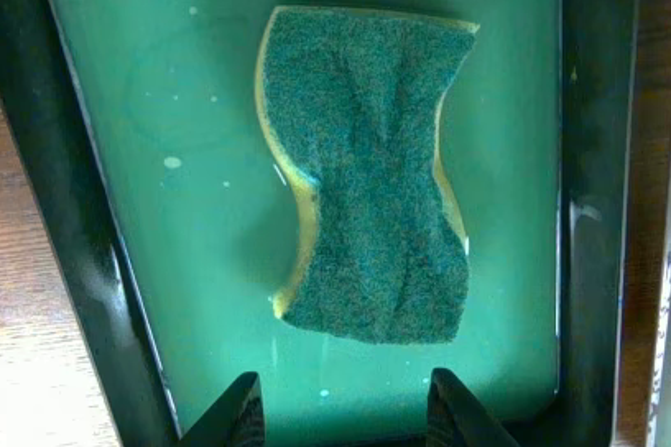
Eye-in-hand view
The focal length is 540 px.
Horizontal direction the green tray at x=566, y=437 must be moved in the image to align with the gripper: left.
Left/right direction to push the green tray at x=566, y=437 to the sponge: left.
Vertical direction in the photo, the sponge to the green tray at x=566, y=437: down.
